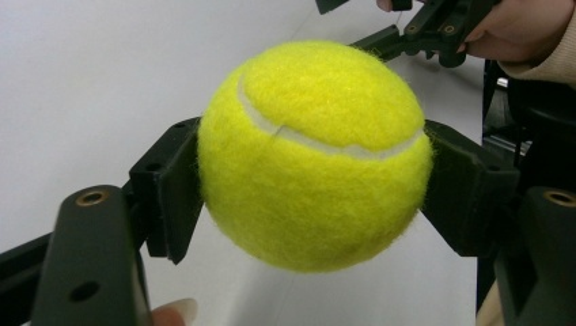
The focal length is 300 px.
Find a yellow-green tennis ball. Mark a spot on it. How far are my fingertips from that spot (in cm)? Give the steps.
Where the fingertips would meet: pixel (301, 150), depth ≈ 10.8 cm
Yellow-green tennis ball: pixel (314, 152), depth ≈ 6.9 cm
Forward = object depth - fingertip depth = 6.9 - 10.8 = -3.9 cm
Right of the fingertips ≈ 0.2 cm
Down from the fingertips ≈ 0.2 cm
Straight-line distance = √(forward² + right² + down²) = √((-3.9)² + 0.2² + 0.2²) = 3.9 cm
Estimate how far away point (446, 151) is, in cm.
8.9
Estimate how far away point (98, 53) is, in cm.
24.8
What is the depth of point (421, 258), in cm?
19.3
